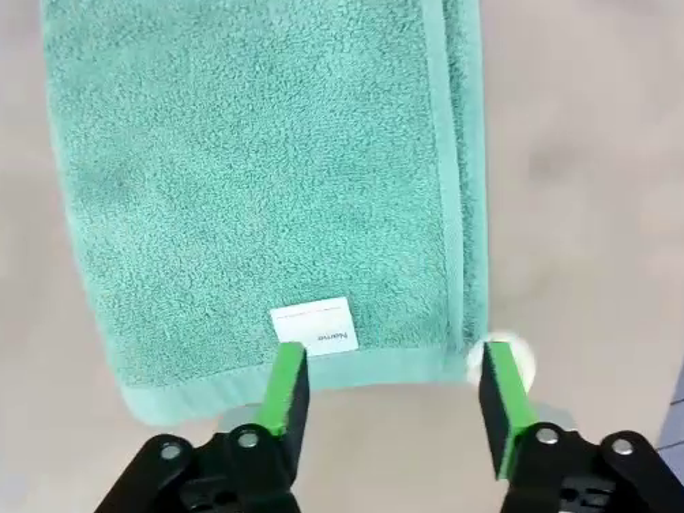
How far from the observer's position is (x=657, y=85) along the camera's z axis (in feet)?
0.59

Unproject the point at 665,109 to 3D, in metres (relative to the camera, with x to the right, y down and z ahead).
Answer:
(0.147, -0.067, 0.185)

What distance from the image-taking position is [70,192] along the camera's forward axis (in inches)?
8.05

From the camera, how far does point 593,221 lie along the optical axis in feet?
0.67

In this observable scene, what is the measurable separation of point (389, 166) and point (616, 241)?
0.373 feet

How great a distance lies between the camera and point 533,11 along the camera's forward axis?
6.86 inches

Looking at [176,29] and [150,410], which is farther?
[150,410]

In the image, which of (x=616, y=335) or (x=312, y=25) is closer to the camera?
(x=312, y=25)

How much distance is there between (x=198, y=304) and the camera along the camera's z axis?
22.0 cm

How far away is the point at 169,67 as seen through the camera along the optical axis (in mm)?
186

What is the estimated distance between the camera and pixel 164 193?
8.01 inches

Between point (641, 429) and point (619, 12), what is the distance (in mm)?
232

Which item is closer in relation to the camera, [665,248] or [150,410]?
[665,248]

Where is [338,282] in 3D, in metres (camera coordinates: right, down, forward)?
(-0.002, 0.011, 0.214)

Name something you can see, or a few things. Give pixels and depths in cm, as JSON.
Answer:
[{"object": "small white label", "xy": [311, 325], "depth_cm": 22.2}]

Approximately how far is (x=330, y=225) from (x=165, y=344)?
101mm

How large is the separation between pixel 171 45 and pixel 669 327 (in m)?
0.28

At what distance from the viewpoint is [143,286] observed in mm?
218
